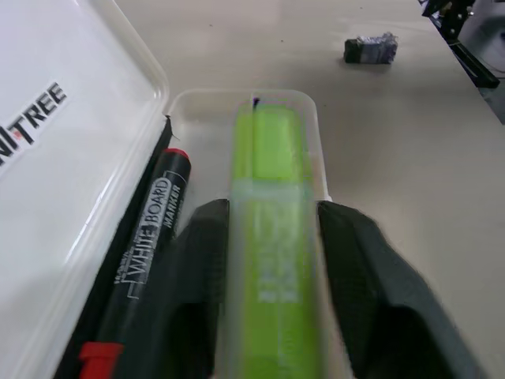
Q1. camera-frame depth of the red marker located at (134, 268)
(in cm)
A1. 10.9

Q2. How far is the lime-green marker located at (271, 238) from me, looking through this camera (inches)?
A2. 3.8

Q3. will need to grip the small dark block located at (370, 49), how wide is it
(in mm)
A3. 20

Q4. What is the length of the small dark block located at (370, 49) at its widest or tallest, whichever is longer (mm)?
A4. 41

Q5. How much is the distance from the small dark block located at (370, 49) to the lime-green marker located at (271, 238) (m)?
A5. 0.219

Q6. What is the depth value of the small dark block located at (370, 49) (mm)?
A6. 249

